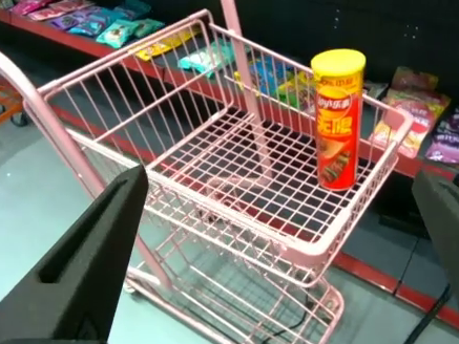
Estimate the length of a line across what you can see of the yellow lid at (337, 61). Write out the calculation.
Actual size: about 6.8 cm
Opposite edges: (311, 63), (364, 61)
Size in pixels = sqrt((364 - 311)^2 + (63 - 61)^2) = 53 px
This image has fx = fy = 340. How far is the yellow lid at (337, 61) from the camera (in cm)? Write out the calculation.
Distance from the camera = focal length * actual size / size in pixels = 340 * 6.8 / 53 = 43.6 cm
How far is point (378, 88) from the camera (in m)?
0.938
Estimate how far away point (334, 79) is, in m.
0.437
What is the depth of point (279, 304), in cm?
105.6
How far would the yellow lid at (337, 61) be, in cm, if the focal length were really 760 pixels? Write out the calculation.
Distance from the camera = focal length * actual size / size in pixels = 760 * 6.8 / 53 = 97.5 cm
